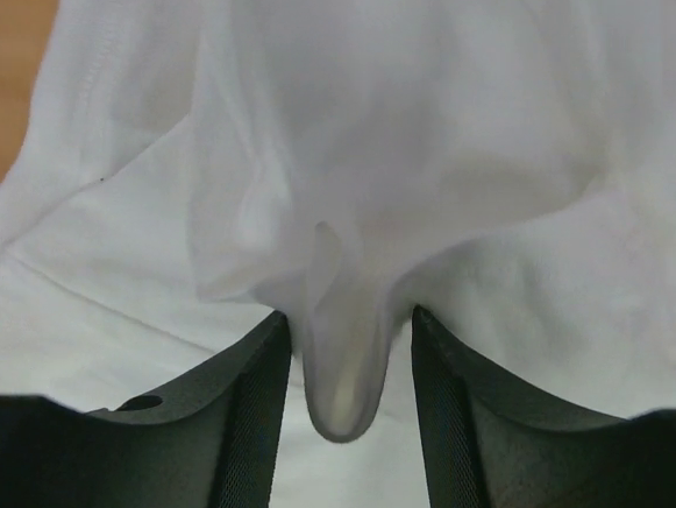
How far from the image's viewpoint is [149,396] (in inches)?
3.15

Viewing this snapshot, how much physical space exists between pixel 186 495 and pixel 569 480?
48 millimetres

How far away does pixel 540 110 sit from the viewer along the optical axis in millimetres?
130

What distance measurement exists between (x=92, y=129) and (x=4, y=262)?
2.59 inches

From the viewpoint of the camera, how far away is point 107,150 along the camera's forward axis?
0.494ft

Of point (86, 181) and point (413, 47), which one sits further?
point (86, 181)

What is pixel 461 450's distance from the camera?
81 mm

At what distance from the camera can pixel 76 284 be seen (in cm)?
17.1

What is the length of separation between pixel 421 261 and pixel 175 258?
0.085 meters

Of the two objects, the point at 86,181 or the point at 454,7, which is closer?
the point at 454,7

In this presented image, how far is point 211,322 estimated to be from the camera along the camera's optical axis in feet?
0.541

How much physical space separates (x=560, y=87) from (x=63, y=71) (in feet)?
0.491

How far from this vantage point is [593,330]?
0.481ft

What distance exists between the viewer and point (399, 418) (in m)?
0.172

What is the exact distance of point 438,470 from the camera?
0.103 m

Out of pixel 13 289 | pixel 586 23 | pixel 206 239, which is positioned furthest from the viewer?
pixel 13 289

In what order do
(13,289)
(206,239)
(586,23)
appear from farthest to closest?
1. (13,289)
2. (206,239)
3. (586,23)

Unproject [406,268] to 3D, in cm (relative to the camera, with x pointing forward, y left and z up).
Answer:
(14.3, -2.2, -0.5)

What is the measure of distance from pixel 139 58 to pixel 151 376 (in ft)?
0.378

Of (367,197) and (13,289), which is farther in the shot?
(13,289)

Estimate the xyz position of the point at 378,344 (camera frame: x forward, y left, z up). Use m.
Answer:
(0.152, -0.014, -0.030)

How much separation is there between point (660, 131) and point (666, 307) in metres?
0.058

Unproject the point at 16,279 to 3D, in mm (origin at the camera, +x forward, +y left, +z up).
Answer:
(173, 121, -9)
